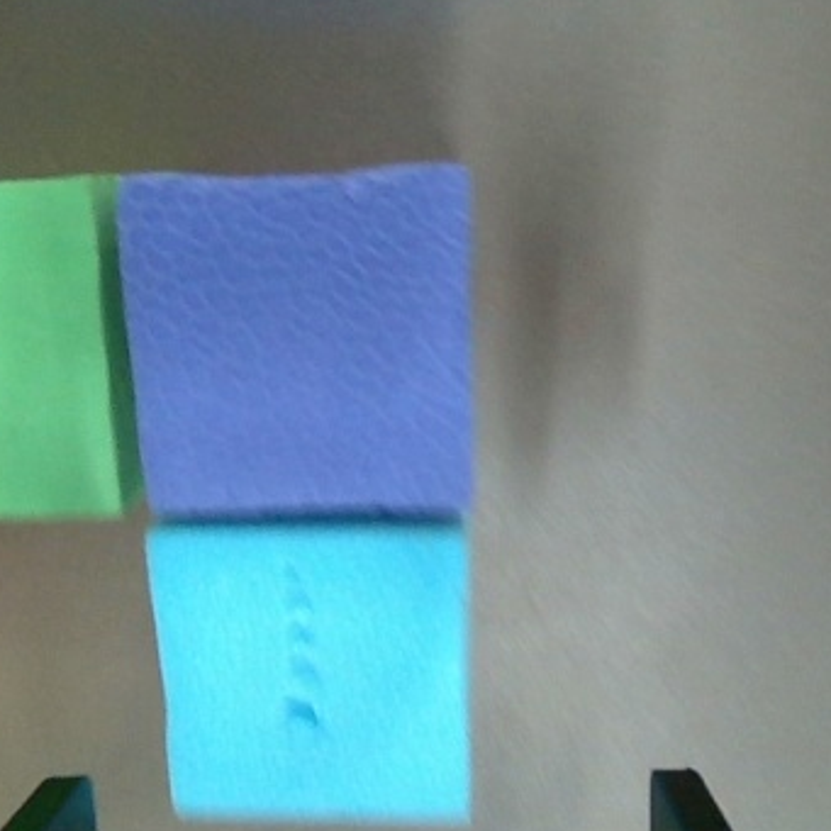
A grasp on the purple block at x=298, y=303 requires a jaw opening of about 2.2 inches.
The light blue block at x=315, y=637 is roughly 2.2 inches across.
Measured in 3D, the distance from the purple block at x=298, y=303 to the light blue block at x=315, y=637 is 2.4 inches.
